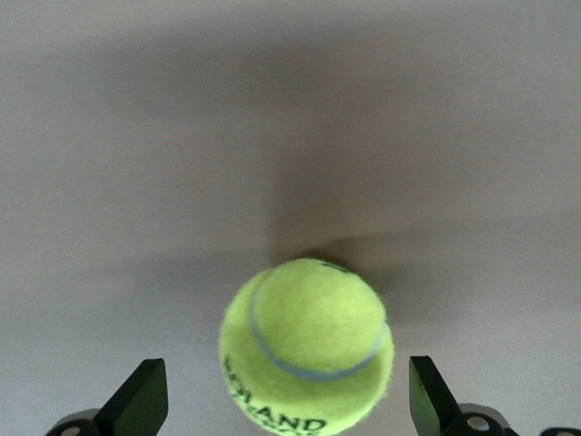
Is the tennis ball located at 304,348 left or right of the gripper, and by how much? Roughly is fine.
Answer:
Right by 7 millimetres.
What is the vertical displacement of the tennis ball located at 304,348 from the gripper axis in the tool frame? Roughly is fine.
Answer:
Up by 17 millimetres.
